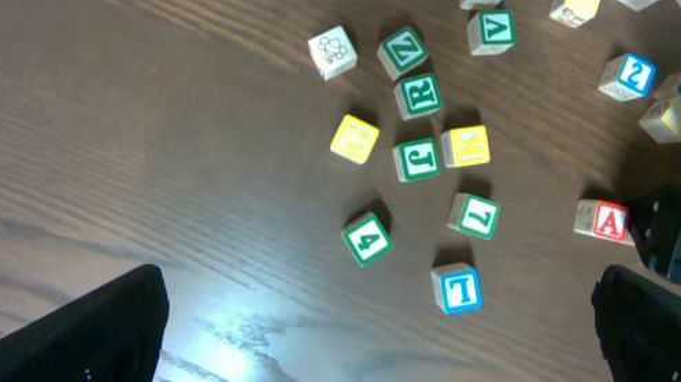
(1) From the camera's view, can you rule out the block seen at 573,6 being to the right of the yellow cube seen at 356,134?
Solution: No.
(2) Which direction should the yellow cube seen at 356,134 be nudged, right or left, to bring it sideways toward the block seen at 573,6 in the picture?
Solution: Right.
